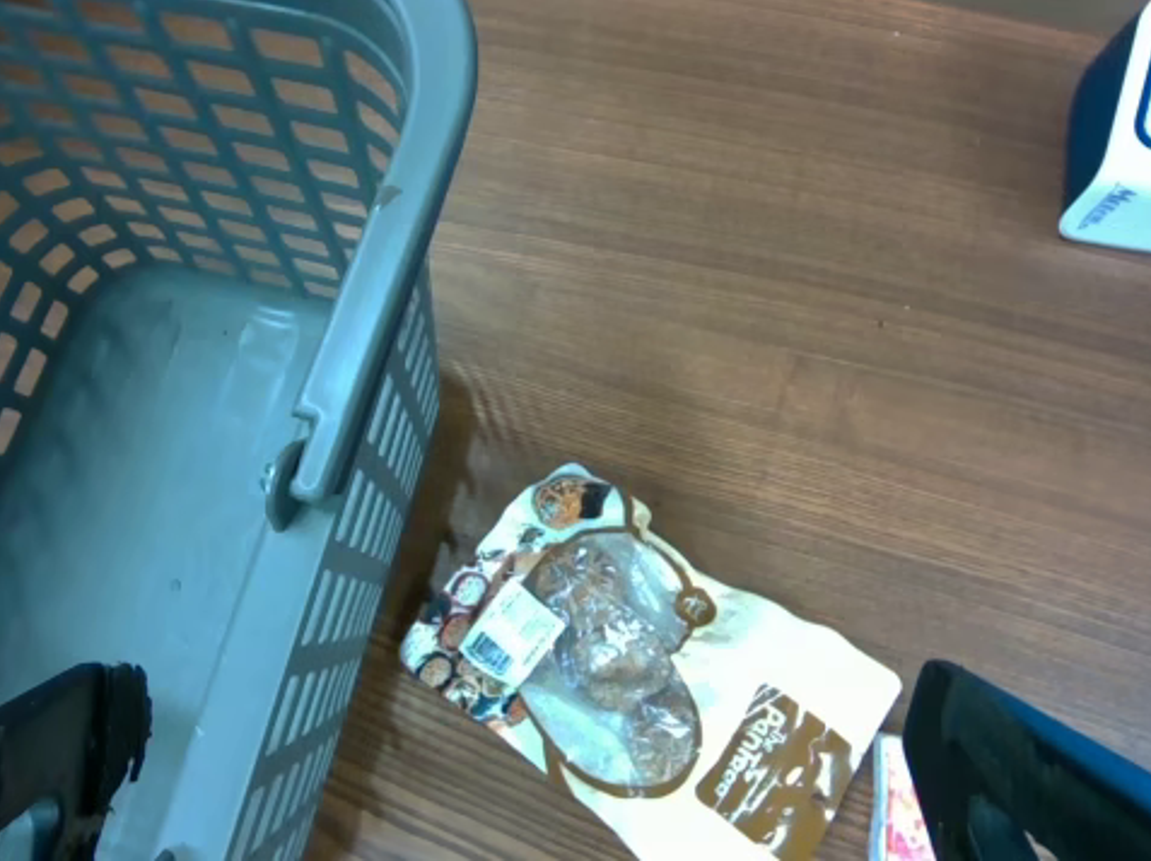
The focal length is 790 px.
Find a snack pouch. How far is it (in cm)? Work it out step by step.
Pixel: (691, 705)
Opposite edges: (465, 564), (835, 809)
Apparent span = √((835 - 465)² + (809 - 564)²) = 444 px
Real span ≈ 22.7 cm
Depth = focal length × real span / apparent span = 790 × 22.7 / 444 = 40.4 cm
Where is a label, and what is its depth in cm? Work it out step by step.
Pixel: (512, 635)
Opposite edges: (482, 671), (538, 602)
Apparent span = √((538 - 482)² + (671 - 602)²) = 89 px
Real span ≈ 4.8 cm
Depth = focal length × real span / apparent span = 790 × 4.8 / 89 = 42.6 cm
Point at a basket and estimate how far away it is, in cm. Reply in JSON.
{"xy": [95, 189], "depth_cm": 40.9}
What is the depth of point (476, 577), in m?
0.431
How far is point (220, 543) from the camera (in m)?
0.448
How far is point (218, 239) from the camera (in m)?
0.427
